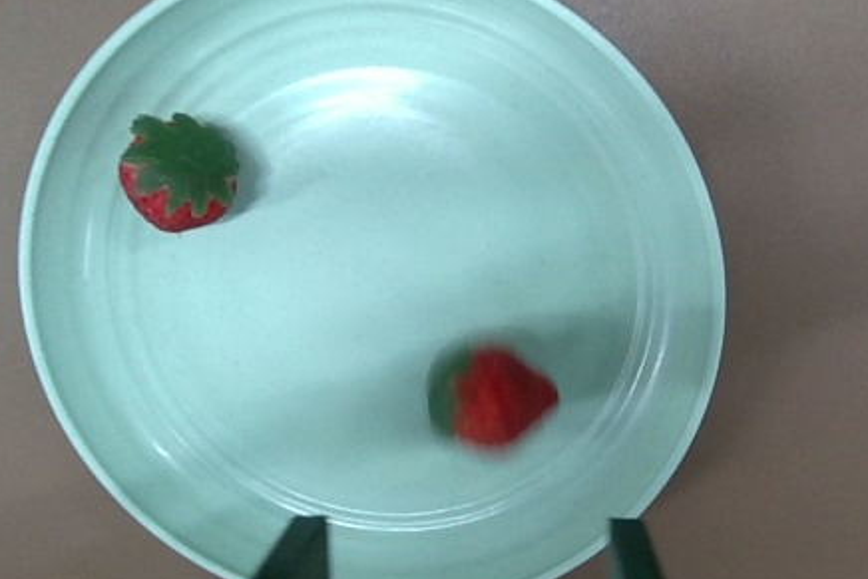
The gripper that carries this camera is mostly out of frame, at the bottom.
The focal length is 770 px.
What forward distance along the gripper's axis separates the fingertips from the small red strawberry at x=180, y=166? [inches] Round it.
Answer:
Close to 2 inches.
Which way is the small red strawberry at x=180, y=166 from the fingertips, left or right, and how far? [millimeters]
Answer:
I'd say 80 millimeters left.
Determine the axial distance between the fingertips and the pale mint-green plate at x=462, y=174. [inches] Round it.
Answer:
Approximately 3 inches.
